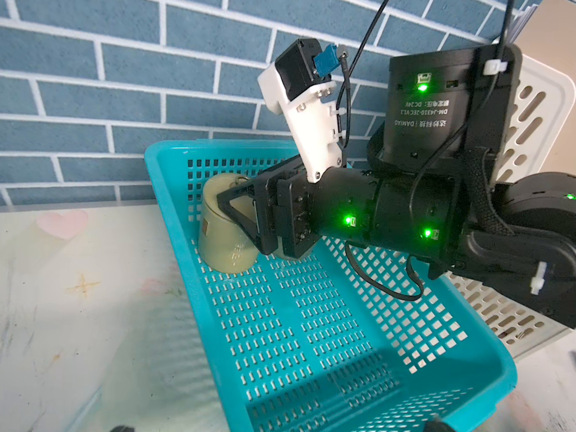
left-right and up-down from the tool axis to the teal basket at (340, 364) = 7 centimetres to the right, 17 centimetres down
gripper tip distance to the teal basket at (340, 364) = 26 centimetres
